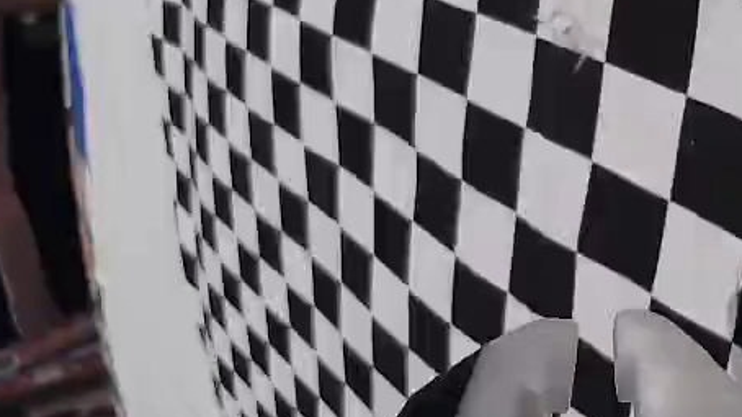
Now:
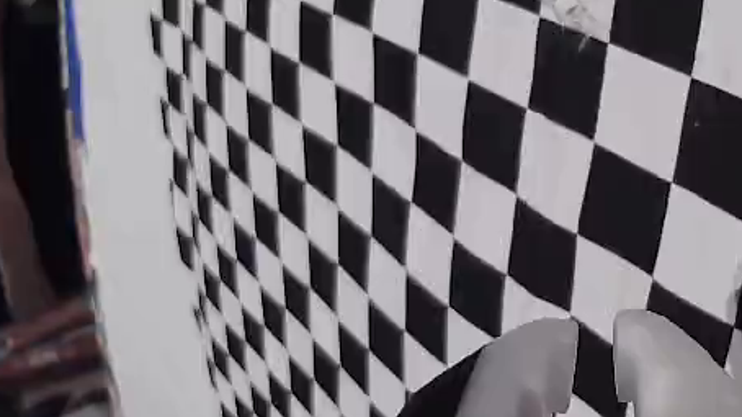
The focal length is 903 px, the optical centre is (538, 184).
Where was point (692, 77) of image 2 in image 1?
[687, 96]
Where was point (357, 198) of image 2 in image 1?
[359, 217]
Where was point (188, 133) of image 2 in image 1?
[191, 152]
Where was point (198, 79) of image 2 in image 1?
[200, 98]
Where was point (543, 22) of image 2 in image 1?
[540, 41]
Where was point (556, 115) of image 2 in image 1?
[554, 134]
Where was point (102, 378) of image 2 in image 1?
[107, 395]
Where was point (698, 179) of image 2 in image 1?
[695, 197]
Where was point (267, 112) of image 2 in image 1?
[268, 131]
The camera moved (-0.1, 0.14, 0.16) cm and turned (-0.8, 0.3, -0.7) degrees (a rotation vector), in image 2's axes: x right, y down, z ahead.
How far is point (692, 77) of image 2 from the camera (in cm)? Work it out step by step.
Match in image 1: (687, 96)
Lens distortion: small
Corrected for the turn = (687, 96) rotated by (0.8, -0.3, 0.7) degrees = (684, 85)
Parallax in x = 684 − 692 = -8 px, too small to triangulate
Depth by eye ≈ 15.2 cm
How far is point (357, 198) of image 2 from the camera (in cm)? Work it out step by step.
Match in image 1: (359, 217)
Lens distortion: small
Corrected for the turn = (359, 217) rotated by (0.8, -0.3, 0.7) degrees = (354, 202)
Parallax in y = 202 − 198 = 4 px, too small to triangulate
Depth by eye ≈ 25.5 cm
